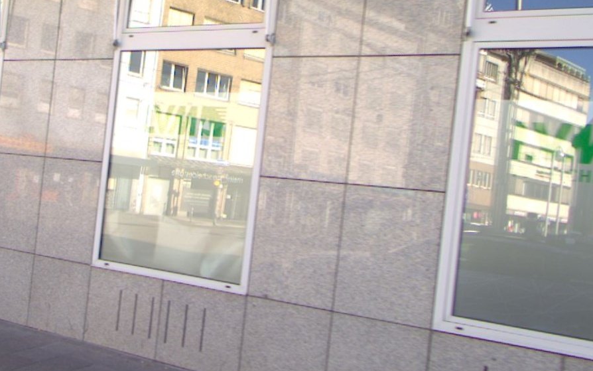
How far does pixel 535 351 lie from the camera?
14.0ft

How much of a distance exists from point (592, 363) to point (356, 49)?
2.38 metres

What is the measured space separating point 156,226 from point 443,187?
230cm

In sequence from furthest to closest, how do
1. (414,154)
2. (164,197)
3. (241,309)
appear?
1. (164,197)
2. (241,309)
3. (414,154)

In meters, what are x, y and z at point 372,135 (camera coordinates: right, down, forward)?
(0.50, -0.33, 4.69)

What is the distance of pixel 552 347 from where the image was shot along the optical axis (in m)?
4.25

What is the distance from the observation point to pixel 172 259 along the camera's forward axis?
17.0ft

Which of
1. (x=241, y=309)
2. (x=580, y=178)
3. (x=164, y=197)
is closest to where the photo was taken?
(x=580, y=178)

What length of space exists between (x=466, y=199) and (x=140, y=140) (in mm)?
2840

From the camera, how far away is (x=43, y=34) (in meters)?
5.75

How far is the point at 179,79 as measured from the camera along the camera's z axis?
1063 cm

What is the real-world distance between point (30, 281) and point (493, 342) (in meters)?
3.84

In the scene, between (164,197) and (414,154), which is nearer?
(414,154)

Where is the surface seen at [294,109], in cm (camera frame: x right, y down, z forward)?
(-3, -53, 488)

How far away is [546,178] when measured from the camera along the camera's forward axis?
14.2 feet

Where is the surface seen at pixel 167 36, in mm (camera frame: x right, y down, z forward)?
(-1061, -1176, 5304)

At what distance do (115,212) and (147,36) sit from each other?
4.88ft

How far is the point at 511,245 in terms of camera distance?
4384 millimetres

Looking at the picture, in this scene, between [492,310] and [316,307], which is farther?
[316,307]

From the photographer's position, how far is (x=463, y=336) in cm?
440

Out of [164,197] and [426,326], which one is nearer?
[426,326]

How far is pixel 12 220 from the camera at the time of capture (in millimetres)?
5770

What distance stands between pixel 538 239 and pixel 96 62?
3654 mm
